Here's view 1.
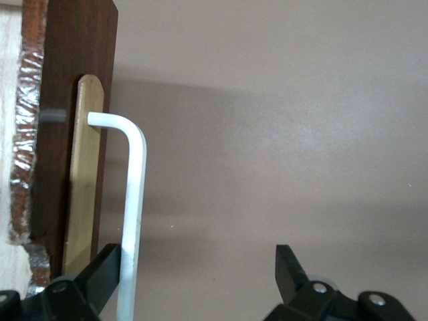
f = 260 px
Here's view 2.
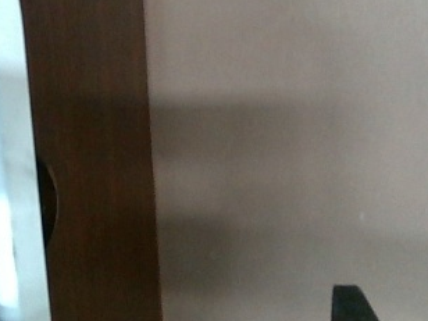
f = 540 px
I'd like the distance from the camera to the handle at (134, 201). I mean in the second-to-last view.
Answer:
around 5.4 inches
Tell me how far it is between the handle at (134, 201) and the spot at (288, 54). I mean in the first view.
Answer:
around 11.0 inches
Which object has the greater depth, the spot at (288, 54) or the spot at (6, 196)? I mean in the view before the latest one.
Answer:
the spot at (288, 54)
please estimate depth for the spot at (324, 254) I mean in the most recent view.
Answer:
around 10.9 inches
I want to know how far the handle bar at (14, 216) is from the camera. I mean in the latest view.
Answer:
around 5.2 inches
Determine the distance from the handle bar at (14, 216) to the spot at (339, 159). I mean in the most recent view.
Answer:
around 6.8 inches
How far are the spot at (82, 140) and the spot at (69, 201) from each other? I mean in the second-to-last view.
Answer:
around 1.3 inches
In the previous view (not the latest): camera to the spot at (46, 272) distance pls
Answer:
around 4.7 inches
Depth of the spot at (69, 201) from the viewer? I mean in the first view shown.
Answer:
around 5.3 inches
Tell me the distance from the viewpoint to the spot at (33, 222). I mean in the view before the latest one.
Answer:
around 4.2 inches
